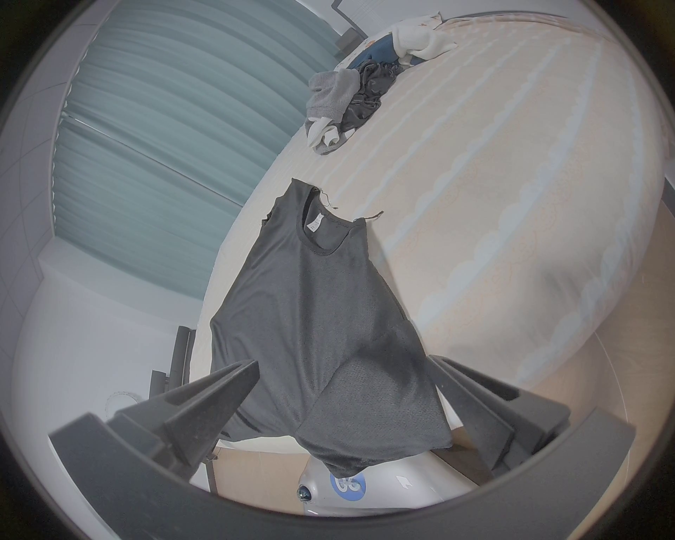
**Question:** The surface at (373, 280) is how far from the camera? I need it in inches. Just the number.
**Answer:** 6.6

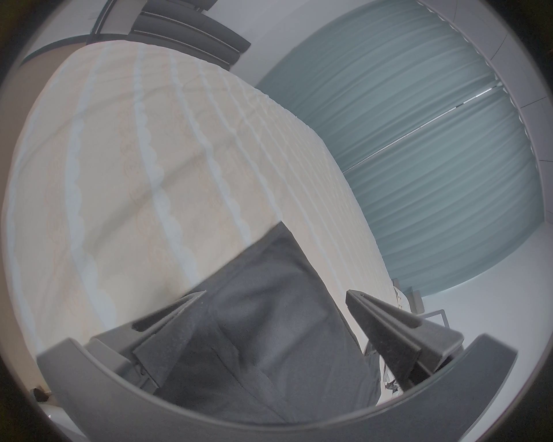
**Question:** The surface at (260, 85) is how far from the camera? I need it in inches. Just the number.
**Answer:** 62.1

